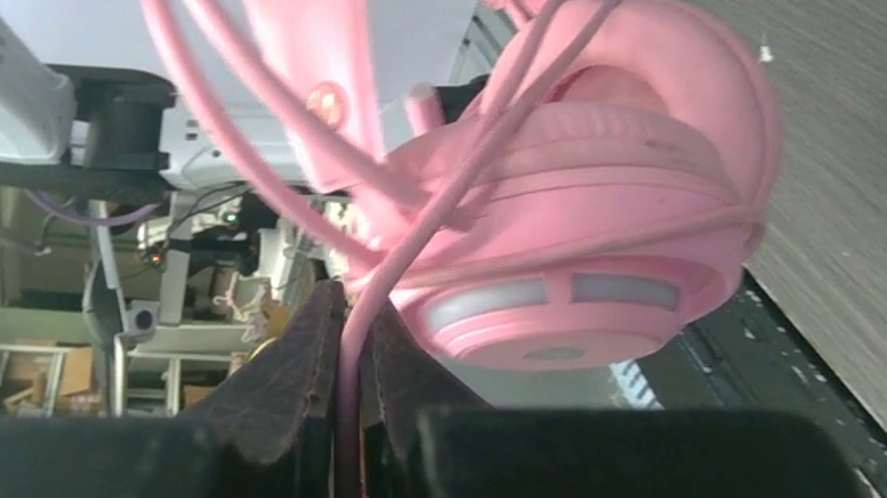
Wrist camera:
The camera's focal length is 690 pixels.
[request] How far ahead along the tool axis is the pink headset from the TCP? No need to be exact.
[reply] 26 millimeters along the approach axis.
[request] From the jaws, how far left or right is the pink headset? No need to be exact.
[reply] From here, 53 millimeters to the right.
